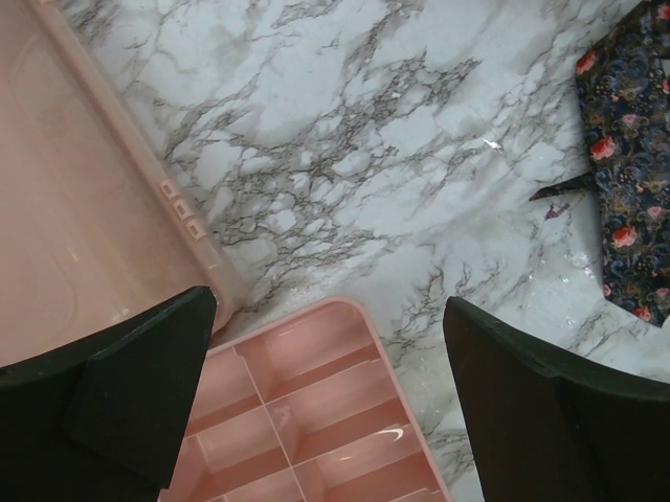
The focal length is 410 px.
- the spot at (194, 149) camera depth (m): 0.441
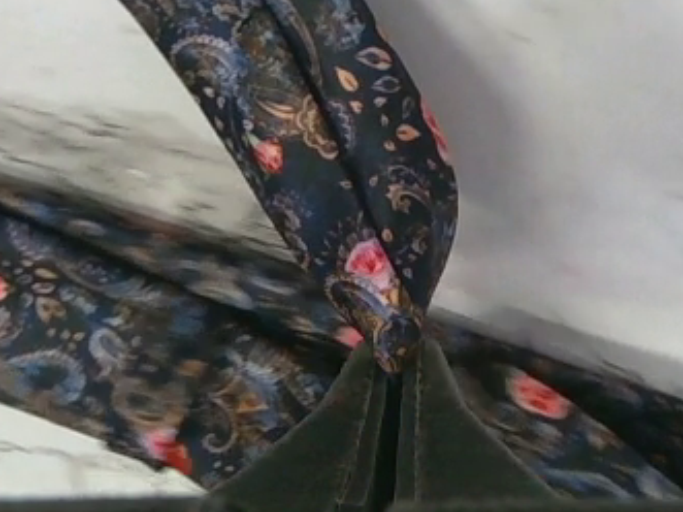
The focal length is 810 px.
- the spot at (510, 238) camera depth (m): 0.153
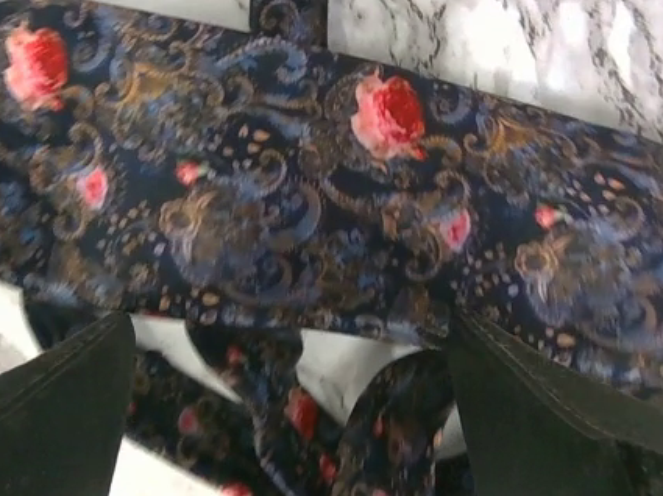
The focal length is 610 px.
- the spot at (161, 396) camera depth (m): 0.204
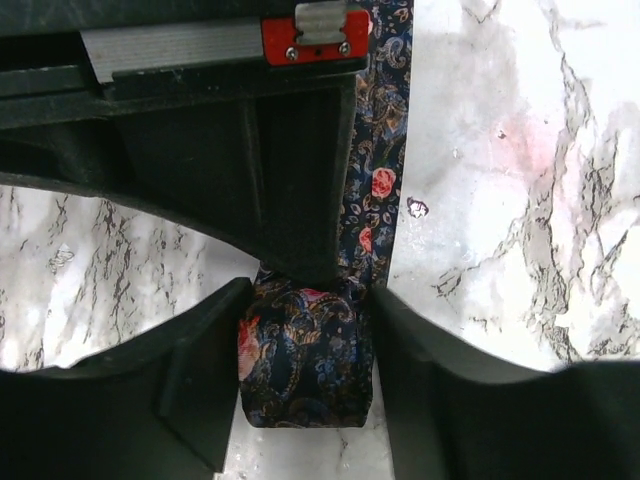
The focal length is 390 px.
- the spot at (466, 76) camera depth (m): 0.168
